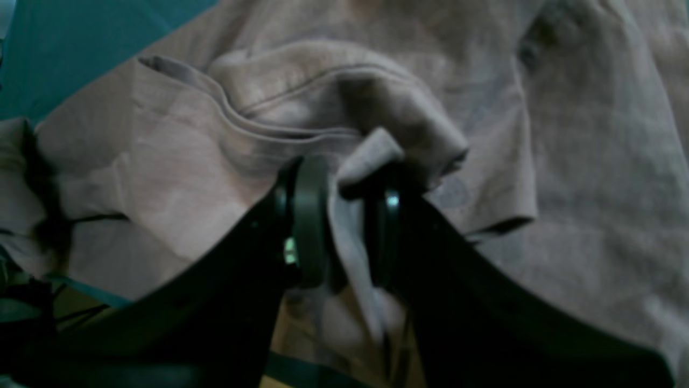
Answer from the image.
Estimate the distance from the camera to pixel x=155, y=318. about 5.2 centimeters
checking depth order, pixel x=72, y=48 or pixel x=385, y=296 nearer the camera? pixel x=385, y=296
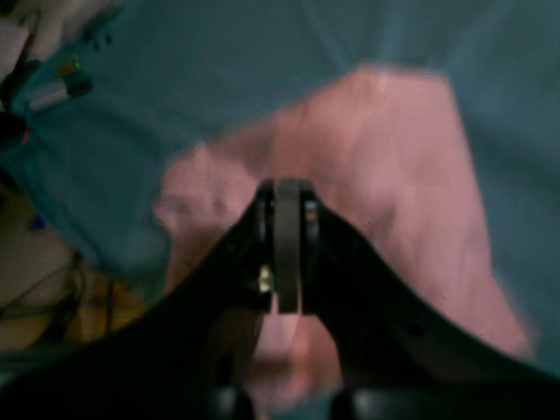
Estimate the distance from the camera to pixel x=99, y=215. about 34.7 centimeters
checking depth order, pixel x=547, y=134 or pixel x=109, y=73 nearer the camera? pixel x=547, y=134
